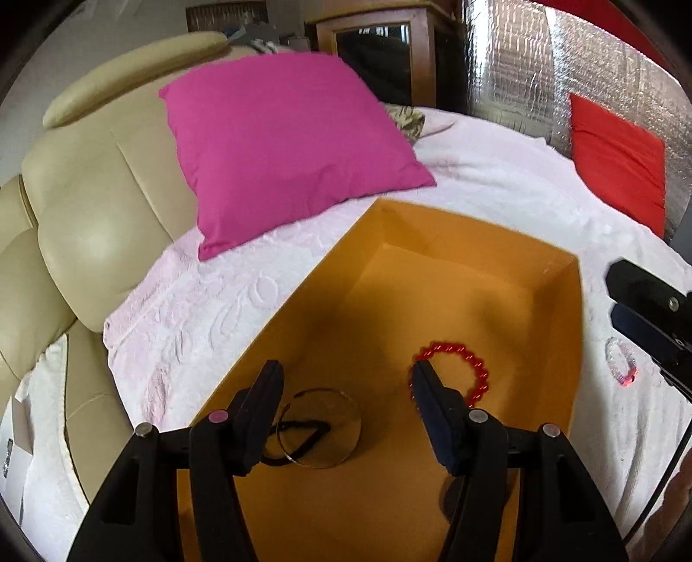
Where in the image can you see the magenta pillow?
x=286, y=147
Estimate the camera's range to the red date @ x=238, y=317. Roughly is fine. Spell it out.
not in frame
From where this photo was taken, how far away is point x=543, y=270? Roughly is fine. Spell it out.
one hundred eighty-nine millimetres
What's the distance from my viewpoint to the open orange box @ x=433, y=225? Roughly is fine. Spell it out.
two hundred thirty-four millimetres
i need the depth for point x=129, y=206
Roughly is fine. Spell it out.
two hundred ninety-seven millimetres
